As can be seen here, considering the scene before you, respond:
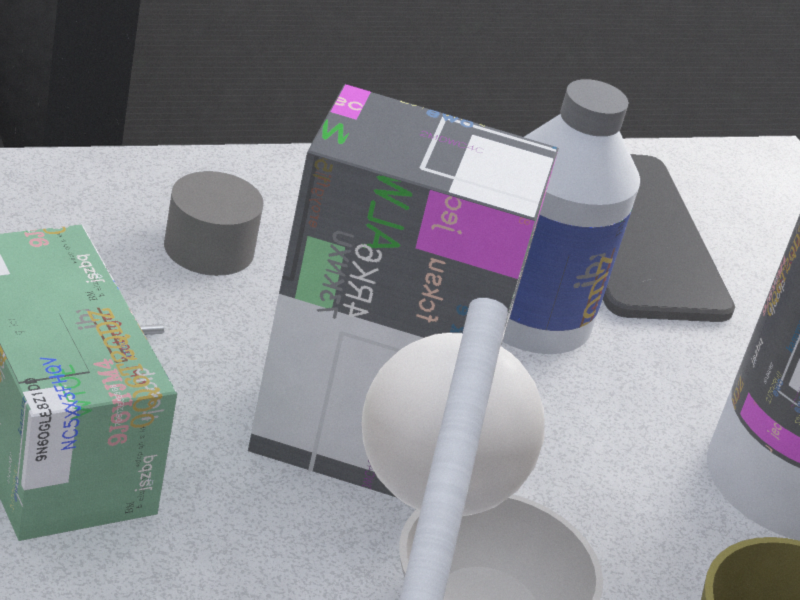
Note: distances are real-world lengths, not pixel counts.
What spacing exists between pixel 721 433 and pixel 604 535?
84 millimetres

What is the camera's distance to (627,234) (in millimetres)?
1039

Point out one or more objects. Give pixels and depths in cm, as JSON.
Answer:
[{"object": "box", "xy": [387, 264], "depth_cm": 77.5}, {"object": "cylinder", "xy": [213, 223], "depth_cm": 93.0}]

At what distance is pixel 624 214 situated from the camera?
3.001ft

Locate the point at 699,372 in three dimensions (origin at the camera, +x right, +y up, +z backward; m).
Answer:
(0.153, -0.037, -0.965)

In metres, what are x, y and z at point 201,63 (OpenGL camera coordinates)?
(-0.267, 0.319, -2.548)

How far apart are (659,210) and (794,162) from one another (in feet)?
0.443

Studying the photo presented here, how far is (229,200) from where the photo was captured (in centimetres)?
94.8

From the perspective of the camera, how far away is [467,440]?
540mm

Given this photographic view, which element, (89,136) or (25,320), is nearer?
(25,320)

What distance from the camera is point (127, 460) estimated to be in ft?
2.549

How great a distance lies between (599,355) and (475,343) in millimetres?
412

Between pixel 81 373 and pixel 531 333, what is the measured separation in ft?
0.871

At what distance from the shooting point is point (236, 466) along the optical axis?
84.1 centimetres

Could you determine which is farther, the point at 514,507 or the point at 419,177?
the point at 514,507

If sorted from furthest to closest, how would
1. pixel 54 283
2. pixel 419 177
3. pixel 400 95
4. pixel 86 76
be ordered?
pixel 400 95 → pixel 86 76 → pixel 54 283 → pixel 419 177

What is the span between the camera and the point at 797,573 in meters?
0.737

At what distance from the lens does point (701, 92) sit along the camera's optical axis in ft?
9.055
